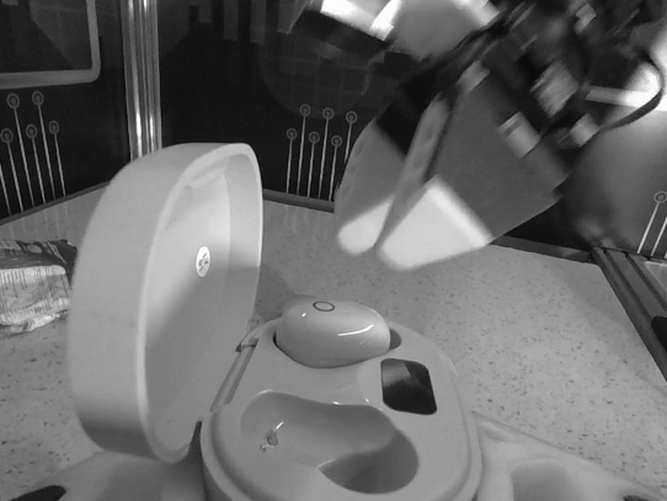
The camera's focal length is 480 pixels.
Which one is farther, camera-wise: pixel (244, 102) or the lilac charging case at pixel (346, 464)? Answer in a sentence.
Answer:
Pixel (244, 102) is the more distant one.
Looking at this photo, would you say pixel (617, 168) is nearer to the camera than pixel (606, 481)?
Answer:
No.
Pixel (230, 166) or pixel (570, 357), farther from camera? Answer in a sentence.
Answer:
I'd go with pixel (570, 357).
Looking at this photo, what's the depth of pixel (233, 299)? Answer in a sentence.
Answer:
I'd say 0.096 meters.
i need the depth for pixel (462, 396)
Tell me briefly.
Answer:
0.076 meters, roughly.
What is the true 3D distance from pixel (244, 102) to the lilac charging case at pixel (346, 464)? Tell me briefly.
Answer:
Close to 0.757 meters.
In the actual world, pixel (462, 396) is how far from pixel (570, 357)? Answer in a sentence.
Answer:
The distance is about 0.406 meters.
